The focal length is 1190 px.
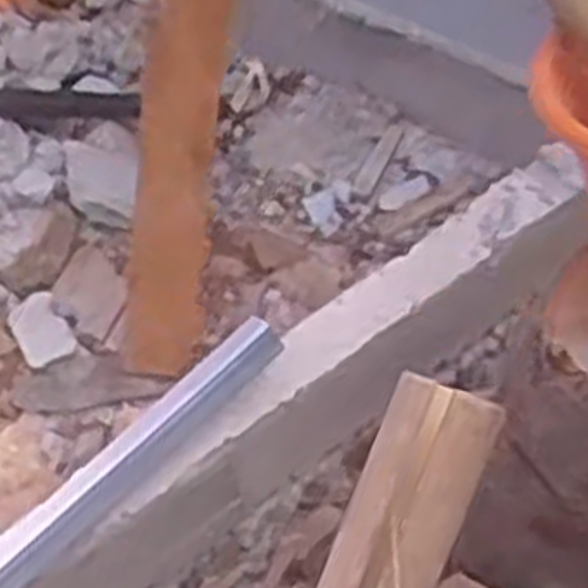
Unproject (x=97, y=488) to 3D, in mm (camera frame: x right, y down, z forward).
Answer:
(-195, 195, 1198)

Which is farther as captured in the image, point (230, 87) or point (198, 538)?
point (230, 87)

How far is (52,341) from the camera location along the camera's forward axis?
155.0cm

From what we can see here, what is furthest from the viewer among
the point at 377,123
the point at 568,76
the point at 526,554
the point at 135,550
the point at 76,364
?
the point at 377,123

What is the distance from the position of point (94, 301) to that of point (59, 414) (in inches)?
6.45

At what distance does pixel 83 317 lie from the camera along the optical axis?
1.567m

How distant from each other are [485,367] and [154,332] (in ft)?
1.418

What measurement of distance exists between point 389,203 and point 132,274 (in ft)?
1.195

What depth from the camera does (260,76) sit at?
1.814 metres

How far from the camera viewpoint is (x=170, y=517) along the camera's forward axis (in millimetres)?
1370

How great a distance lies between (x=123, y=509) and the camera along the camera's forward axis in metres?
1.212

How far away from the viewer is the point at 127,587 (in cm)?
135.9

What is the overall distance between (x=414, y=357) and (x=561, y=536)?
0.361 m

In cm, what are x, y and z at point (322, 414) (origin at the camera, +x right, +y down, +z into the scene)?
(3.3, 14.1, 138.4)

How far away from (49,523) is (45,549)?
2.5cm

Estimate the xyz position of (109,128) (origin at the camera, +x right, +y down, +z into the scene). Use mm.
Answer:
(-254, -228, 1703)

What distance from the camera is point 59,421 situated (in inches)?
58.73

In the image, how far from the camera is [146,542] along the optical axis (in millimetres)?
1368

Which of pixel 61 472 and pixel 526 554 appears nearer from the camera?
pixel 526 554

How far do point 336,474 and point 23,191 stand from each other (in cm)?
59.8

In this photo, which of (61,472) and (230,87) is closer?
(61,472)

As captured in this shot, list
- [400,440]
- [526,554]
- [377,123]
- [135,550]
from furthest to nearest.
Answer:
[377,123] → [135,550] → [526,554] → [400,440]

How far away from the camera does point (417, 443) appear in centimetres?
68.3
